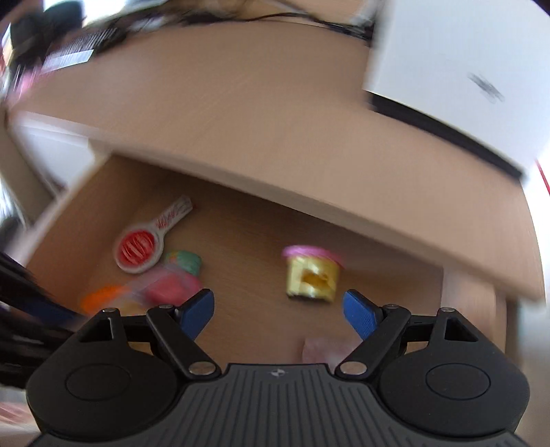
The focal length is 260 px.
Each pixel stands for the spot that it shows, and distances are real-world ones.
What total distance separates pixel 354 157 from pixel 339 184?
0.04 metres

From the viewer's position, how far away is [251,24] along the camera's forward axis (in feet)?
1.60

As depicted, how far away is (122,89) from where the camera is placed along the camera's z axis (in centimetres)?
29.1

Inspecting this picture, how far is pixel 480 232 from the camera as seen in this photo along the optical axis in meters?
0.17

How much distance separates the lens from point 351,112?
0.25 m

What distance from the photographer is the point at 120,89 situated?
29.3 cm

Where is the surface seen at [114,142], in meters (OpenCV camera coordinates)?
(-0.175, -0.099, 0.217)

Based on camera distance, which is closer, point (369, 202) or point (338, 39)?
point (369, 202)

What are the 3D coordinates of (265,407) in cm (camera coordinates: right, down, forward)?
(-0.3, 3.6, 4.5)

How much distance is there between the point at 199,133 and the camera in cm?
21.7

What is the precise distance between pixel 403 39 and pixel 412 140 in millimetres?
108

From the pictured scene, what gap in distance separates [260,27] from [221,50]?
0.21m

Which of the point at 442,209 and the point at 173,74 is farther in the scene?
the point at 173,74

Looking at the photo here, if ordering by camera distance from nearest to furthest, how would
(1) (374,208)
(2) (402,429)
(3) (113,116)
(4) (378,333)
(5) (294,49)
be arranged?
(2) (402,429) < (4) (378,333) < (1) (374,208) < (3) (113,116) < (5) (294,49)

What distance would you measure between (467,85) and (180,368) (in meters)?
0.30

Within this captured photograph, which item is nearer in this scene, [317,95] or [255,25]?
[317,95]

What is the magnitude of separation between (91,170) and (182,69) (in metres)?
0.22

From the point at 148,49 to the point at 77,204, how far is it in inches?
16.90

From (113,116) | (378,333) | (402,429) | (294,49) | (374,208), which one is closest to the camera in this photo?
(402,429)

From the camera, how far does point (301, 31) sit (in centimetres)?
45.6

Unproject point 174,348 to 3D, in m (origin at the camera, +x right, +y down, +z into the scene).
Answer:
(-0.030, 0.032, 0.064)

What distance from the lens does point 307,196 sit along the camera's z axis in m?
0.17

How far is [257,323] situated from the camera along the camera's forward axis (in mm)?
252
